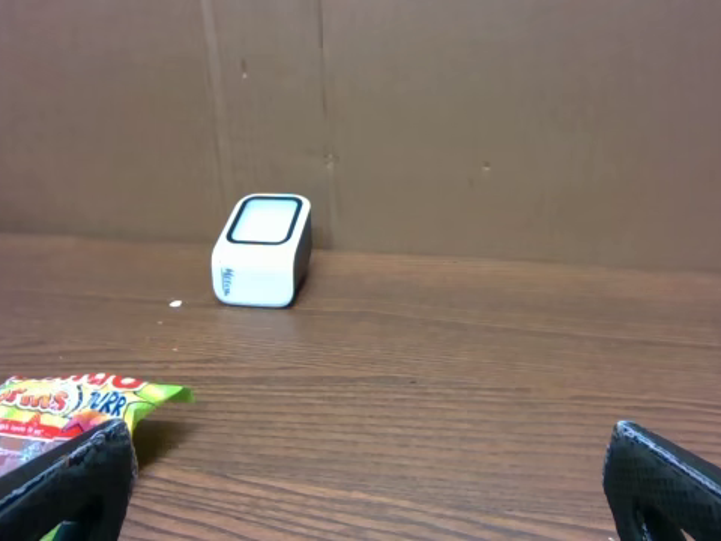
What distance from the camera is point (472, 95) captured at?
55.3 centimetres

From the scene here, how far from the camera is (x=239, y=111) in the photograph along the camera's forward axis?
61.5 centimetres

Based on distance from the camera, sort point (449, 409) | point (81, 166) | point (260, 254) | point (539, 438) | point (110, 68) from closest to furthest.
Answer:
point (539, 438), point (449, 409), point (260, 254), point (110, 68), point (81, 166)

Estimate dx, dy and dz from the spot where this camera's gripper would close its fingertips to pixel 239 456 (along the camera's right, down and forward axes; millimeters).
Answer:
(-84, 94, 242)

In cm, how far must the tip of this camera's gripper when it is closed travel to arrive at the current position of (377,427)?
27.5

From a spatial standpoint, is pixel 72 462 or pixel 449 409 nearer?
pixel 72 462

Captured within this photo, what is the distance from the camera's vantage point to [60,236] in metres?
0.735

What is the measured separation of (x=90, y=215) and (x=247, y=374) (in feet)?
1.525

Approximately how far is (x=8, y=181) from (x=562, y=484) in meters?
0.825

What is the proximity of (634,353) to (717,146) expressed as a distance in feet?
0.895

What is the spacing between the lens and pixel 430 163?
59.4 cm

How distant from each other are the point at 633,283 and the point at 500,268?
5.86 inches

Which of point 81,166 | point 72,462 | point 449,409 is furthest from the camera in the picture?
point 81,166

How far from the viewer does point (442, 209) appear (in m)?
0.616

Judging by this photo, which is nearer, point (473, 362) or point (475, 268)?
point (473, 362)

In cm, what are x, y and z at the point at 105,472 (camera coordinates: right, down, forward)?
(-4.5, 3.6, 8.6)

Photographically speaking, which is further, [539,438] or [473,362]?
[473,362]

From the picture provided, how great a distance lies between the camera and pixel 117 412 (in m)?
0.309

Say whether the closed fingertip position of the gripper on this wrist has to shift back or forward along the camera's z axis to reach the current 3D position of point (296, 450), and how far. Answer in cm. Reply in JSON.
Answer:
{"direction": "forward", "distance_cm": 24.5}

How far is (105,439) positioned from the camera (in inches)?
3.41

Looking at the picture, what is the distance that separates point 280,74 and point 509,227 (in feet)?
1.109

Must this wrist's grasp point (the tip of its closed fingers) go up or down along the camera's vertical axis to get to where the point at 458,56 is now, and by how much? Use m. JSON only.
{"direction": "up", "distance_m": 0.273}

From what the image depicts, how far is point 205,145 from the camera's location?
2.108 ft

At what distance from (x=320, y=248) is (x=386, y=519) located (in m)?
0.428

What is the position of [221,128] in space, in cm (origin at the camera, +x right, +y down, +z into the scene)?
(-17.9, -18.3, 62.8)

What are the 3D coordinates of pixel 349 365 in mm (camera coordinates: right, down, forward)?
(-10, 83, 427)

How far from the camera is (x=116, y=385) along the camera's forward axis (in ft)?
1.051
